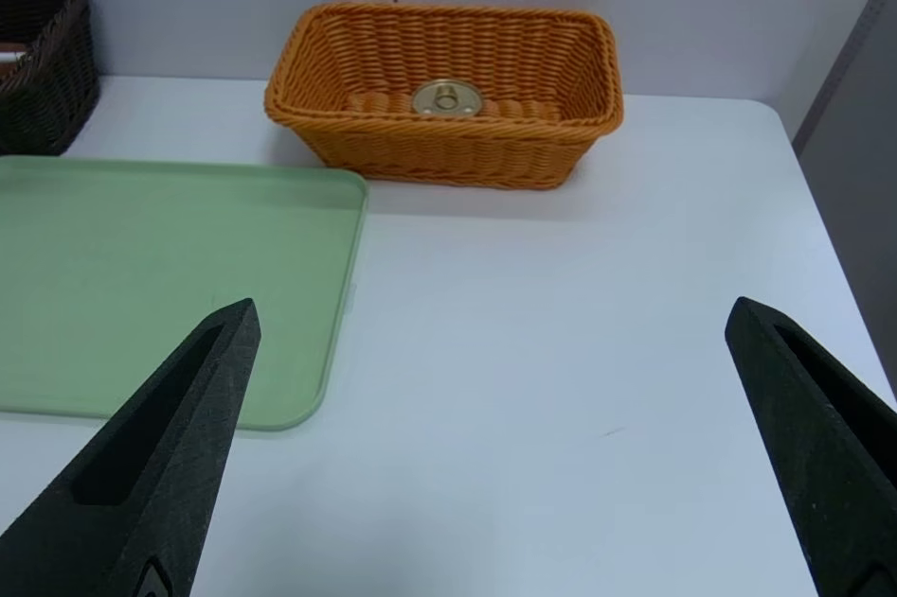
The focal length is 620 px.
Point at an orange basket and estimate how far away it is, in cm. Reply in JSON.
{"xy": [367, 50], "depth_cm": 61.6}
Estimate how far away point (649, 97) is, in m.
0.646
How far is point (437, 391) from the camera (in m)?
0.436
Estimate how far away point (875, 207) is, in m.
0.834
